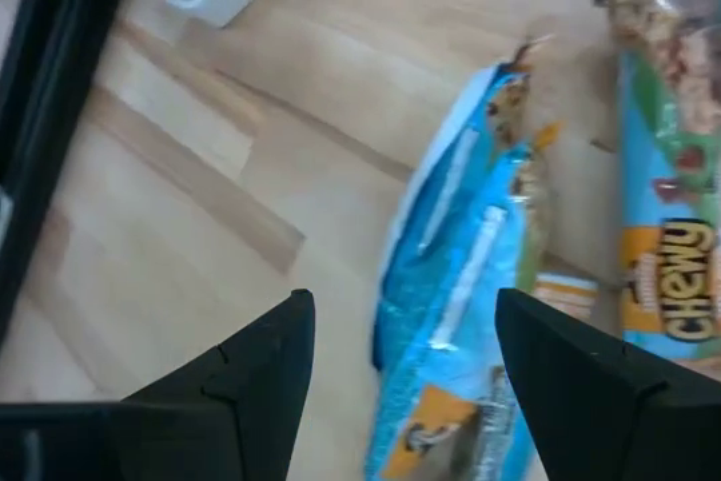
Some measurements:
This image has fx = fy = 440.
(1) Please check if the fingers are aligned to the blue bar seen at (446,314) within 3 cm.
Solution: Yes
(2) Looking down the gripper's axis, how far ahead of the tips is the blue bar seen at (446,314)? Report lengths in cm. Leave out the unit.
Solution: 1.8
